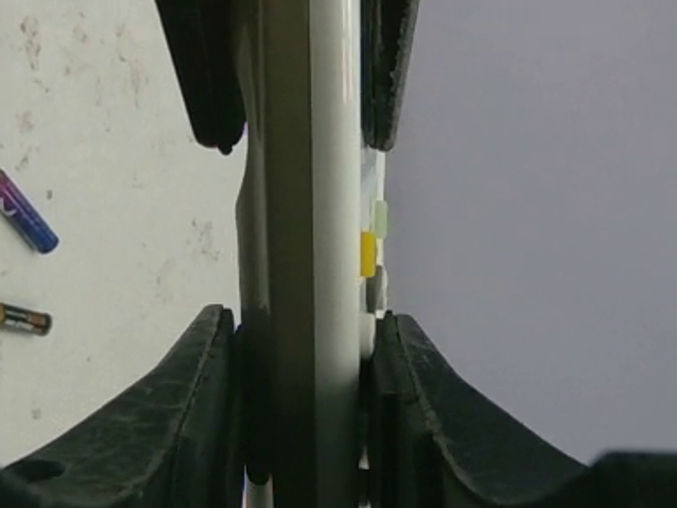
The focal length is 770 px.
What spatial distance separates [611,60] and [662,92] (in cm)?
5.5

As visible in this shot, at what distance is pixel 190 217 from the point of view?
43.9 cm

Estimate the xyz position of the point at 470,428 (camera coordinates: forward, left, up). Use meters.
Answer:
(0.084, -0.014, -0.019)

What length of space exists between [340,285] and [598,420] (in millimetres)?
763

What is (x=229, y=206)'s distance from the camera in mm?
485

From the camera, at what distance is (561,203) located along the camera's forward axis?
0.76 metres

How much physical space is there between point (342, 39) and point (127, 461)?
0.203 feet

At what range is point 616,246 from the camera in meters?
0.76

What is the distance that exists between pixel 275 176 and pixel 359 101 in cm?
1.6

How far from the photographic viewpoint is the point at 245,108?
0.12m

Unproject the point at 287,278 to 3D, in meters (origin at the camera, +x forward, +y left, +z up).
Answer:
(0.112, 0.007, -0.003)

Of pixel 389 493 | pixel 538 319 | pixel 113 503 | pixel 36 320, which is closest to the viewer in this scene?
pixel 113 503

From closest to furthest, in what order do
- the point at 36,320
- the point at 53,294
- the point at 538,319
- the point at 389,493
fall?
the point at 389,493 → the point at 36,320 → the point at 53,294 → the point at 538,319

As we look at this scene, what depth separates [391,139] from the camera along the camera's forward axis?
0.12 m

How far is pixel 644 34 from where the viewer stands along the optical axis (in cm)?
69.6

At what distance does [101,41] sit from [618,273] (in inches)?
22.58

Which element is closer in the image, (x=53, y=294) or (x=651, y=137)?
(x=53, y=294)

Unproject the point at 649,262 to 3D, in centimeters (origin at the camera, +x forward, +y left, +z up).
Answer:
(74.6, -30.1, -0.8)

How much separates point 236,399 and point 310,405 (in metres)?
0.01

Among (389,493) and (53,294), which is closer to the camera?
(389,493)

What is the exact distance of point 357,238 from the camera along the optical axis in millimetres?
113

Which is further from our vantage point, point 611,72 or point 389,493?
point 611,72

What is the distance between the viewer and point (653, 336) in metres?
0.76
